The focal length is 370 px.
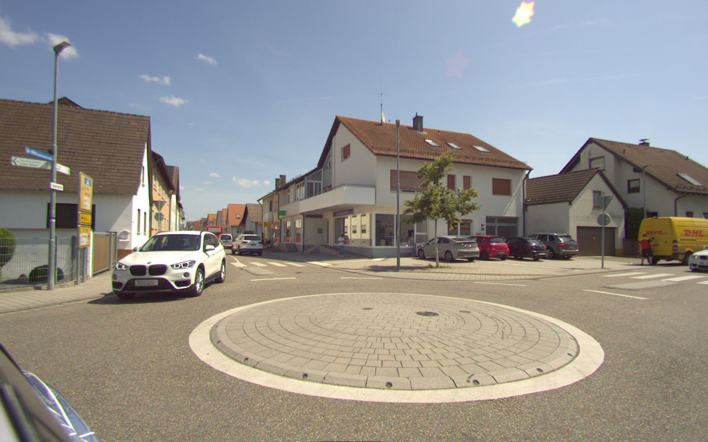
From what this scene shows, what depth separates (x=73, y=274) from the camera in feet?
41.2

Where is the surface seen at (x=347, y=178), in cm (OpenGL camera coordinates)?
(-3, 318, -2873)

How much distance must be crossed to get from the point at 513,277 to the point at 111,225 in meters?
17.7

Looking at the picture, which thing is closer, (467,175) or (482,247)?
(482,247)

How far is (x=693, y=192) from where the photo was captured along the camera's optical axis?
28.0m

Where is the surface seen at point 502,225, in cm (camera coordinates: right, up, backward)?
(1187, -45, -2834)

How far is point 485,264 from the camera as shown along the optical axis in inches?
790

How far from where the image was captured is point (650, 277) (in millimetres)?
13715

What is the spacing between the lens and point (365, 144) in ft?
81.1

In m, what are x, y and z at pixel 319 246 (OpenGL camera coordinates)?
(-2.70, -2.39, -33.83)

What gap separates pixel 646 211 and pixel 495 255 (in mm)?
13516

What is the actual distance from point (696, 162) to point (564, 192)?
776 inches

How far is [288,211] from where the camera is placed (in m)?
37.5

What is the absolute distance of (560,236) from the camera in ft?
79.9

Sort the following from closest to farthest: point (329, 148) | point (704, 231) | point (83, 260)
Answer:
point (83, 260), point (704, 231), point (329, 148)

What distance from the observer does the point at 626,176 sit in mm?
30872

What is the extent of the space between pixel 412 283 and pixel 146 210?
18.5m

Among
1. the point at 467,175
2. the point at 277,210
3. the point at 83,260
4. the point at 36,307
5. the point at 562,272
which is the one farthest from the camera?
the point at 277,210

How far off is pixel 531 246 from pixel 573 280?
31.1ft

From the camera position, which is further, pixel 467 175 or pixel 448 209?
pixel 467 175

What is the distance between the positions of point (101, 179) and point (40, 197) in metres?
2.44

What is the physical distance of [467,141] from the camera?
106 ft

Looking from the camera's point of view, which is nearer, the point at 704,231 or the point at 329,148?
the point at 704,231
